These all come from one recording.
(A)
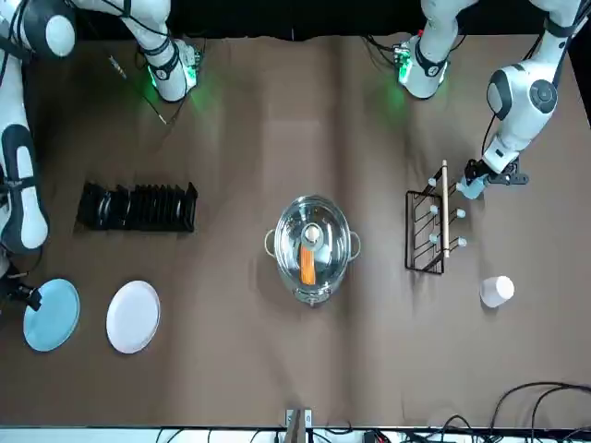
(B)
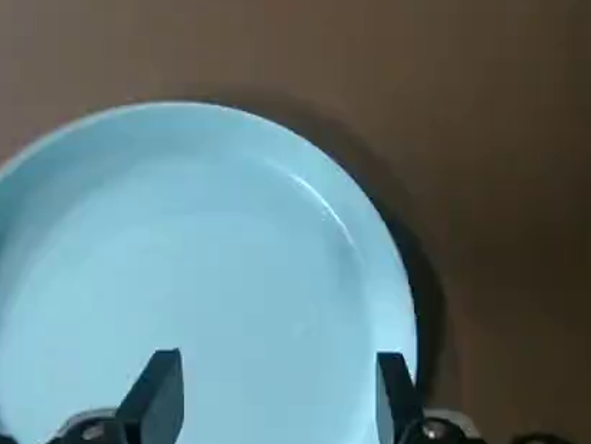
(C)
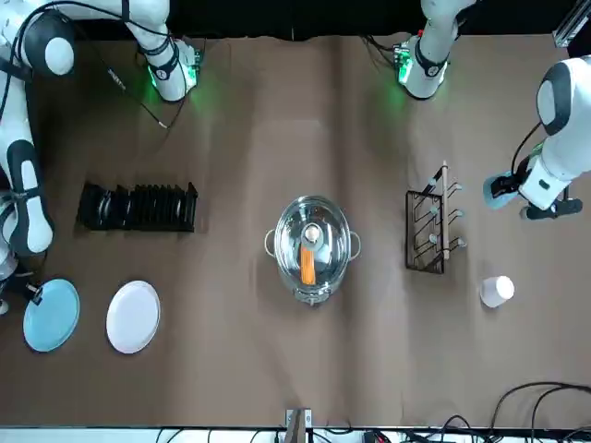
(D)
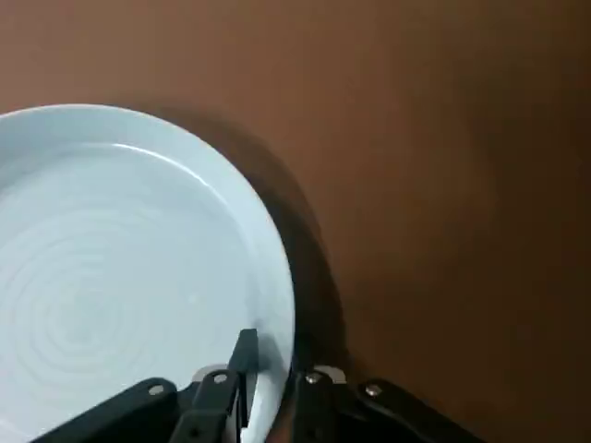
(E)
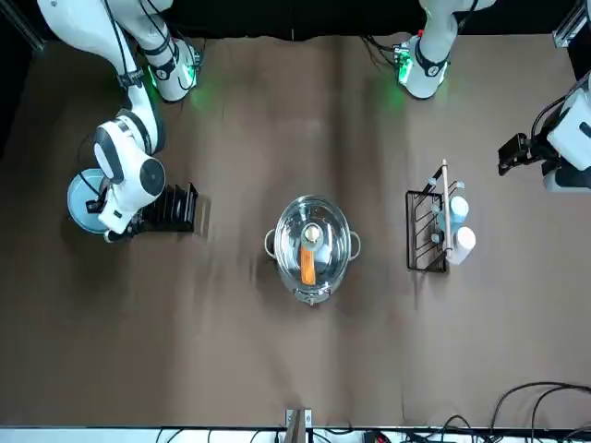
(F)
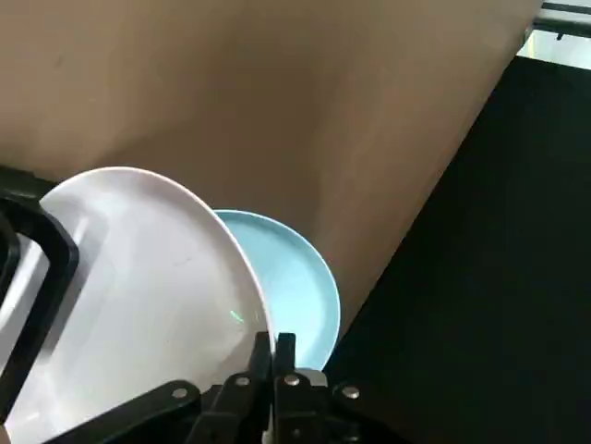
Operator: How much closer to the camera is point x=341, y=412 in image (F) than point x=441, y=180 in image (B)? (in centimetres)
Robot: 13.8 centimeters
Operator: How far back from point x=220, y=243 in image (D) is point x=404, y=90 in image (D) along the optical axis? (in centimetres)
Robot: 2.6 centimeters
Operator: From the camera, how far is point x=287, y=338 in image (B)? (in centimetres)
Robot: 22.4 centimeters
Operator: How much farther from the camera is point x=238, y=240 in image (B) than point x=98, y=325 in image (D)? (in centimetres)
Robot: 7.2 centimeters
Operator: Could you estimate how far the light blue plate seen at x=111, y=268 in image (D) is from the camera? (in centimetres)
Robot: 16.1 centimeters
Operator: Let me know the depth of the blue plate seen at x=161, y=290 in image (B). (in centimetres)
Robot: 22.4 centimeters
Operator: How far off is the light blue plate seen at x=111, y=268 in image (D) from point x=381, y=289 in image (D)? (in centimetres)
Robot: 12.3 centimeters
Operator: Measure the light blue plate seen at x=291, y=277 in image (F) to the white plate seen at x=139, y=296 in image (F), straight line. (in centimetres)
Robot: 12.8 centimeters
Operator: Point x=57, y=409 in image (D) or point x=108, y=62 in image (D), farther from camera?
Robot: point x=108, y=62 in image (D)
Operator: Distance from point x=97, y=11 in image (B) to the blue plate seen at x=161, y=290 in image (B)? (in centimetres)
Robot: 12.4 centimeters
